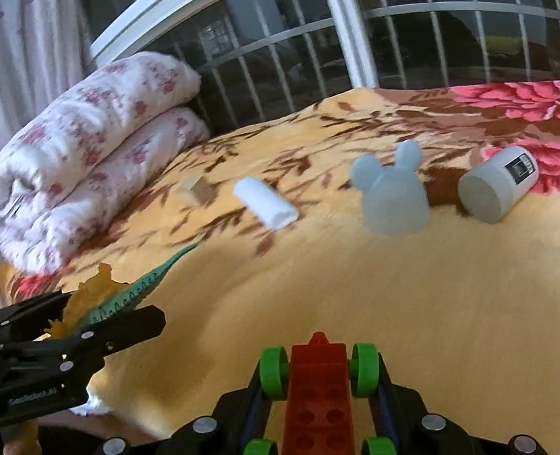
Prompt: I'd like the distance from the camera to the spot at pixel (527, 450). Tell me briefly.
Response: Depth: 43mm.

Prompt: Work out which of the spot at pixel (173, 97) and the spot at pixel (505, 368) is closer to the camera. Tell me briefly.
Response: Pretty sure it's the spot at pixel (505, 368).

Prompt: From the camera's point of view, which is nearer: the spot at pixel (130, 316) or the spot at pixel (306, 57)? Tell me briefly.
Response: The spot at pixel (130, 316) is the nearer one.

Prompt: The spot at pixel (324, 181) is it farther from camera than the spot at pixel (440, 42)? Return a boolean.
Response: False

